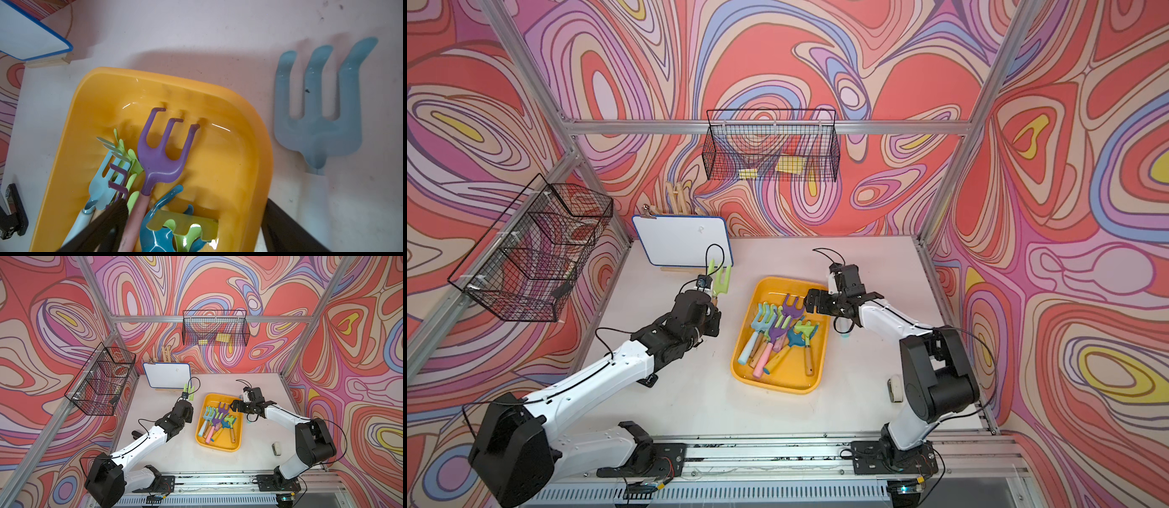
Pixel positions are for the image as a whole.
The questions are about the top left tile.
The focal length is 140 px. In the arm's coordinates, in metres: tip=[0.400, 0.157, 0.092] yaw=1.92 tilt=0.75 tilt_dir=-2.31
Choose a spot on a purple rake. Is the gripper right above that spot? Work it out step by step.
Purple rake: pixel (162, 157)
Spot straight below the gripper: (222, 184)
Gap right in the picture: about -0.062 m
Gap up in the picture: about 0.028 m
Picture right, in the arm's axes = (cos(yaw), sin(yaw)) = (cos(1.92), sin(1.92)) = (-0.342, 0.940)
Picture up, in the arm's axes = (-sin(yaw), cos(yaw)) = (-0.940, -0.342)
Move = gap right * picture right + gap up * picture up = -0.062 * (-0.342, 0.940) + 0.028 * (-0.940, -0.342) = (-0.005, -0.068) m
New position = tip + move = (0.400, 0.157) + (-0.005, -0.068) = (0.395, 0.089) m
Distance to move = sqrt((-0.005)^2 + (-0.068)^2) = 0.068 m
Lined up (within 0.02 m)? 0.068 >= 0.02, so no
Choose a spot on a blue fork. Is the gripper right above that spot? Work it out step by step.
Blue fork: pixel (316, 131)
Spot straight below the gripper: (222, 184)
Gap right in the picture: about 0.093 m
Gap up in the picture: about 0.053 m
Picture right, in the arm's axes = (cos(yaw), sin(yaw)) = (cos(1.92), sin(1.92)) = (-0.342, 0.940)
Picture up, in the arm's axes = (-sin(yaw), cos(yaw)) = (-0.940, -0.342)
Move = gap right * picture right + gap up * picture up = 0.093 * (-0.342, 0.940) + 0.053 * (-0.940, -0.342) = (-0.082, 0.069) m
New position = tip + move = (0.400, 0.157) + (-0.082, 0.069) = (0.318, 0.226) m
Distance to move = sqrt((-0.082)^2 + 0.069^2) = 0.107 m
Lined up (within 0.02 m)? 0.107 >= 0.02, so no
